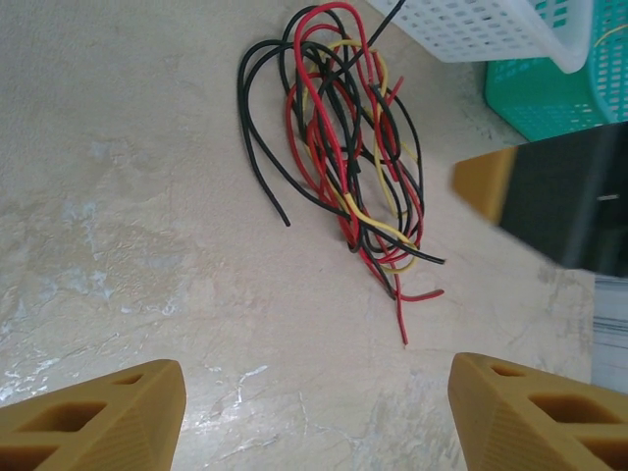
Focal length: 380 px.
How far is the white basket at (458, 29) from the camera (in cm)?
28.7
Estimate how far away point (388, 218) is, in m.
0.30
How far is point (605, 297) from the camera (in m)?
0.66
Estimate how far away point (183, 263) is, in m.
0.20
